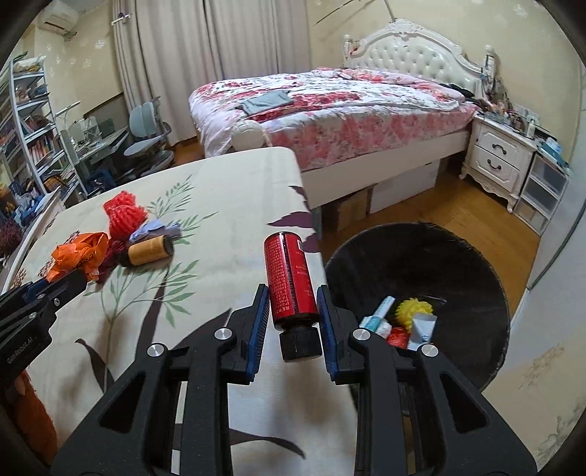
Operator: Given the amber bottle at pixel (148, 251) and the black trash bin at pixel (421, 264), return the one closer to the camera.
Robot: The amber bottle.
Operator: How far is the amber bottle at pixel (148, 251) away from the flowered bed at pixel (330, 106)?
Robot: 28.8 in.
Operator: Checking: how far is the point at (344, 60) from my camera right now?
Robot: 87.4 in.
Operator: How far does the point at (217, 316) sit from the red bottle at pixel (289, 280)?
Robot: 3.6 in.
Operator: For this image, is the desk chair at pixel (147, 143) less than 30 in away from the camera?
Robot: No.
Operator: In terms of distance from the camera, by what margin does the flowered bed at pixel (330, 106) exceed the lilac wad at pixel (156, 229)?
Robot: 18.4 in.
Operator: If I drew a straight line from the desk chair at pixel (147, 143) to the point at (419, 139), how long would it be?
Robot: 92.7 in.
Operator: The point at (331, 55) is how far from the camera?
Robot: 94.8 in.
